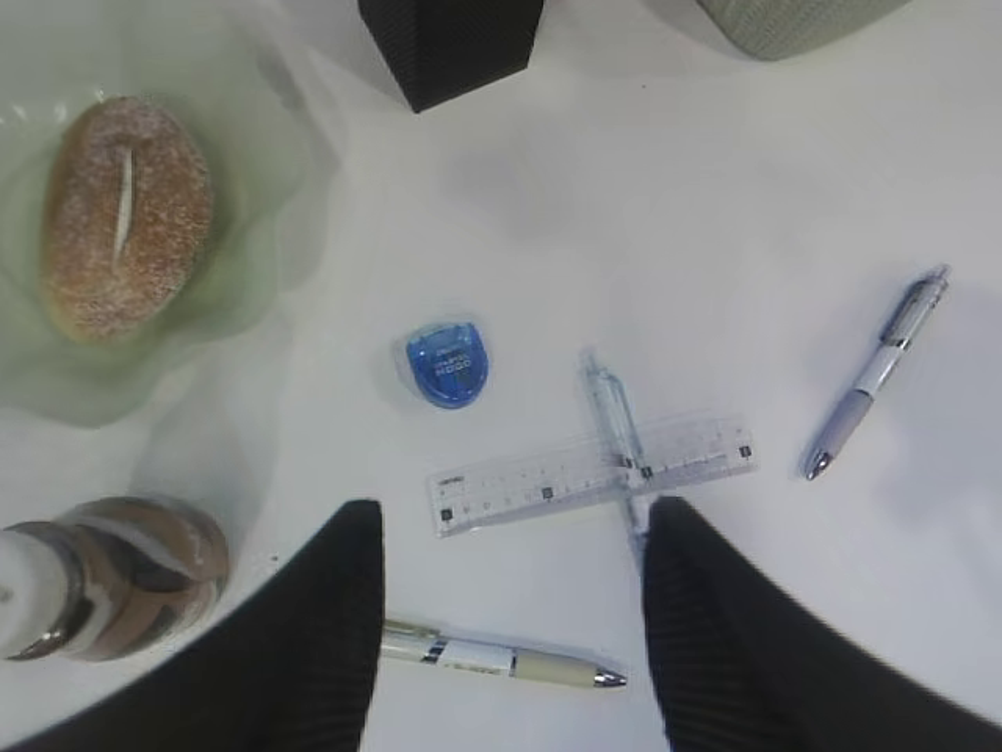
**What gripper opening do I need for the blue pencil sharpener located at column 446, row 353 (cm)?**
~3.6 cm

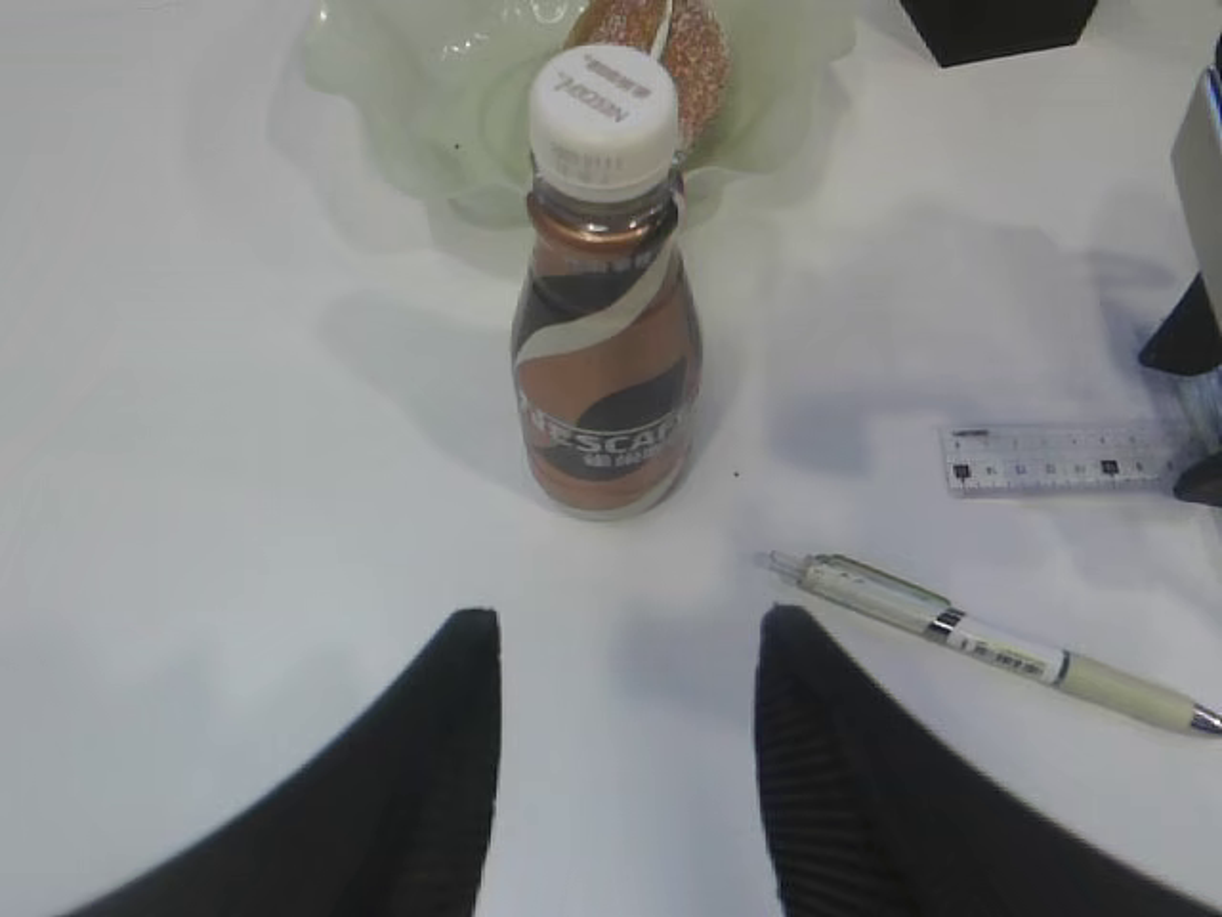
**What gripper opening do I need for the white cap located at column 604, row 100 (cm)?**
~3.1 cm

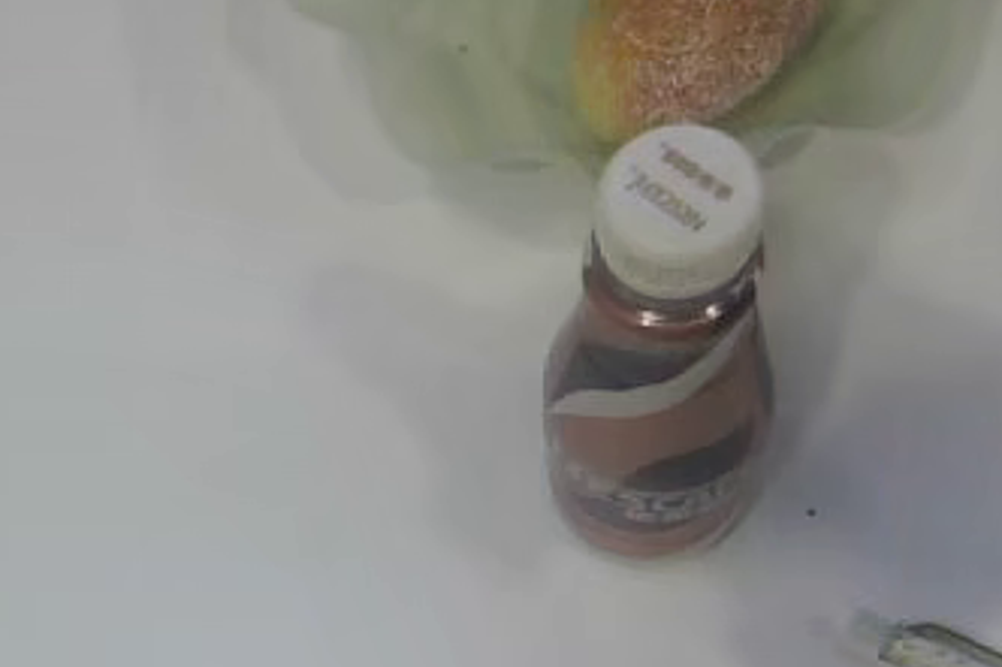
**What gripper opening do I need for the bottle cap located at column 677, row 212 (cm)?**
~3.1 cm

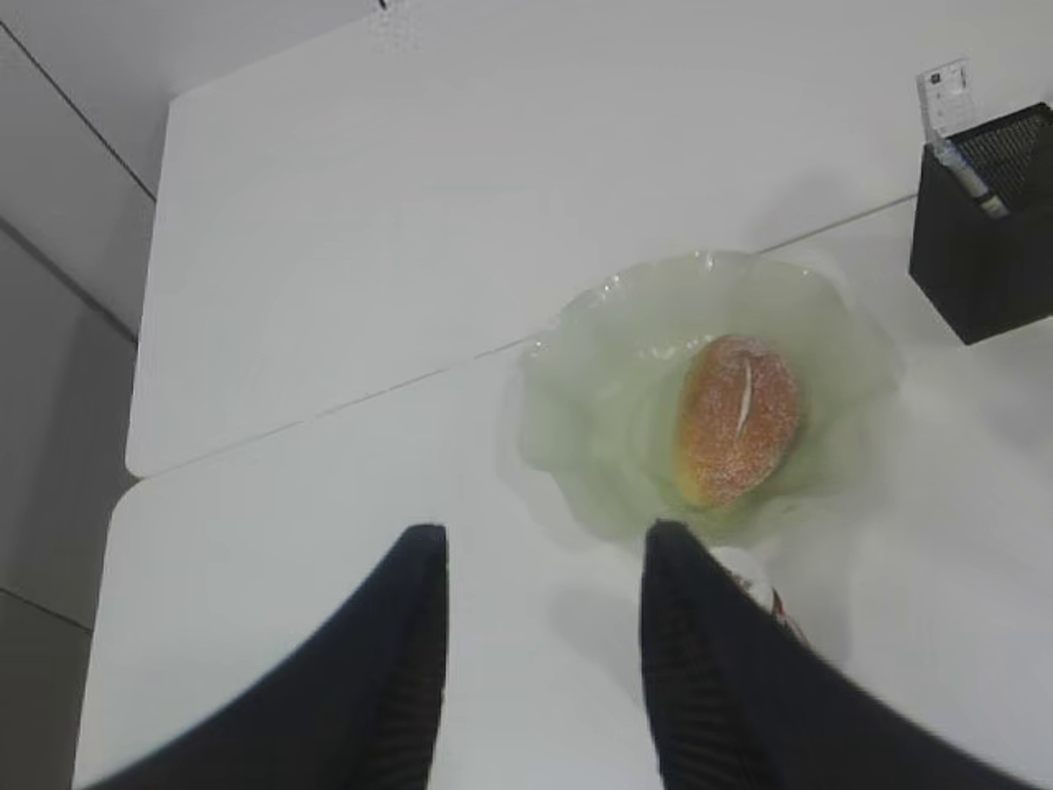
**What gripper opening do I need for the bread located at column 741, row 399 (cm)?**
~6.6 cm

